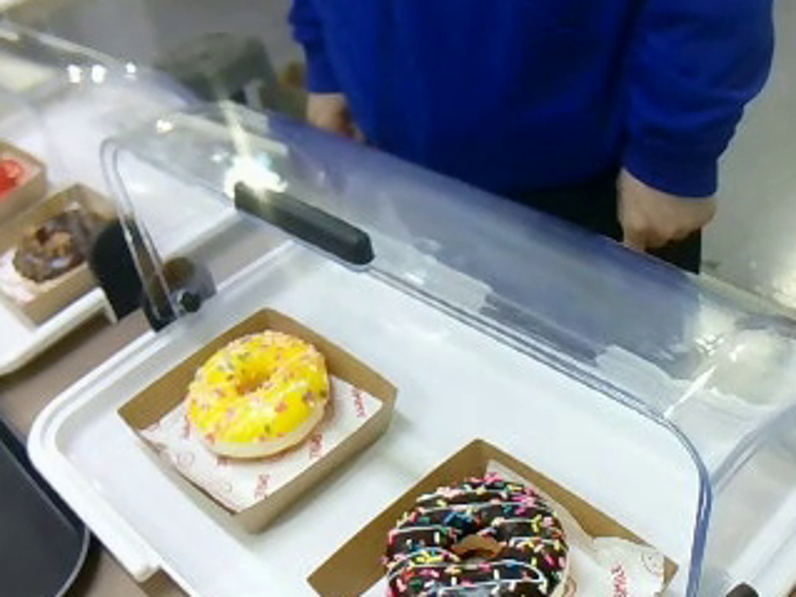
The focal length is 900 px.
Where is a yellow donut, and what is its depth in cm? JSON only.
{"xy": [258, 393], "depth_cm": 54.8}
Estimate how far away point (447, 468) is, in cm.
49.4
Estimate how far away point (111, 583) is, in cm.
50.3
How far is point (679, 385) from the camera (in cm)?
33.1
